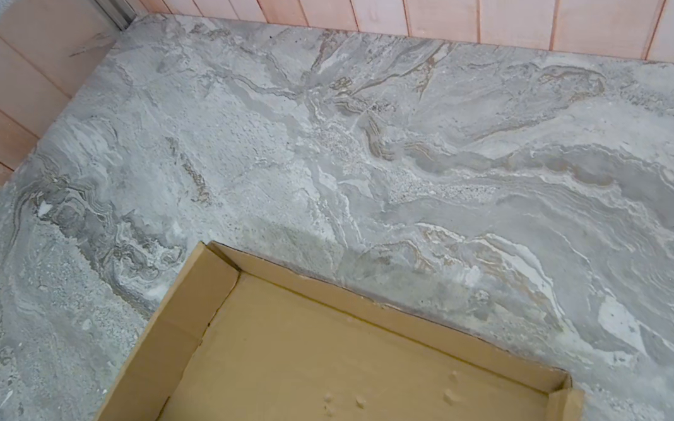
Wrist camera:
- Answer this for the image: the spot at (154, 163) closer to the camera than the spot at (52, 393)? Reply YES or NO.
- NO
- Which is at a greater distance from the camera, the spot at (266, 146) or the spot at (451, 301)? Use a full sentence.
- Given the spot at (266, 146) and the spot at (451, 301), the farther one from the lens is the spot at (266, 146).
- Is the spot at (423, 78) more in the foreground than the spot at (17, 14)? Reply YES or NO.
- YES
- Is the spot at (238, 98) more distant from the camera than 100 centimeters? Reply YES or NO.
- NO
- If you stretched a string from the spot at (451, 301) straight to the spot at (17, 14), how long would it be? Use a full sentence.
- The Euclidean distance from the spot at (451, 301) to the spot at (17, 14) measures 66.2 centimeters.
